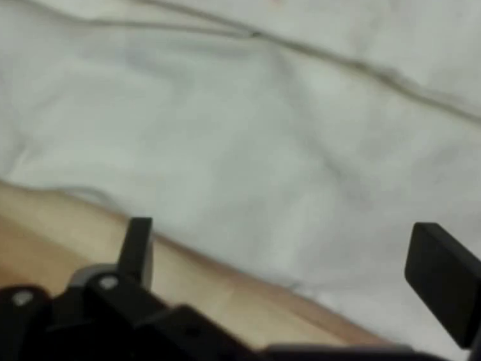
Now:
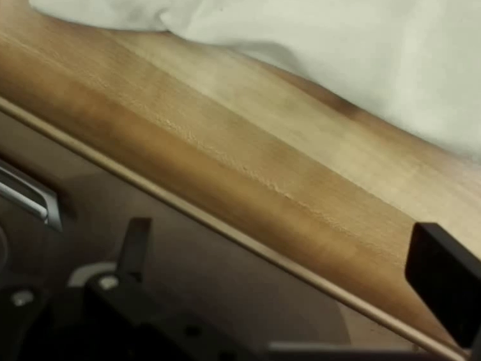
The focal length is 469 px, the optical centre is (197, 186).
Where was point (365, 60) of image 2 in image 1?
[175, 202]
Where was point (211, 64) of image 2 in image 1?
[38, 203]
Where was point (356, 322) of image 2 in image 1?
out of view
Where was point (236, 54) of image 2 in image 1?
[62, 194]
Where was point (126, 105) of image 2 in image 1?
out of view
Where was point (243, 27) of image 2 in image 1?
[64, 173]
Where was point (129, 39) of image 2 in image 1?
out of view
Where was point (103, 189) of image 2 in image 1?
out of view
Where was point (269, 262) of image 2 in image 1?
out of view
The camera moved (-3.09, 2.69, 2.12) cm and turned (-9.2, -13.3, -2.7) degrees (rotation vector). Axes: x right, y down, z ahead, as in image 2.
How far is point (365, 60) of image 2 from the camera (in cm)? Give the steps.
In image 1: (175, 202)
Lens distortion: small
With the camera's turn undone = (175, 202) rotated by (9.2, 13.3, 2.7) degrees = (286, 127)
Shift in x = 286 - 365 = -79 px
Pixels from centre = 286 - 197 = 89 px
Depth = (focal length * move right - pixels from centre * move ahead) / shift = (469 * (-3.09) - 89 * 2.12) / (-79) = (-1449.21 - 188.68) / (-79) = -1637.89 / (-79) = 20.7 cm
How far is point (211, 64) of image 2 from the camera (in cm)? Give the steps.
In image 1: (38, 203)
Lens distortion: small
With the camera's turn undone = (38, 203) rotated by (9.2, 13.3, 2.7) degrees = (153, 123)
Shift in y = 123 - 64 = 59 px
Pixels from centre = 123 - 186 = -63 px
Depth = (focal length * move down - pixels from centre * move ahead) / shift = (469 * 2.69 - (-63) * 2.12) / 59 = (1261.61 - (-133.56)) / 59 = 1395.17 / 59 = 23.6 cm
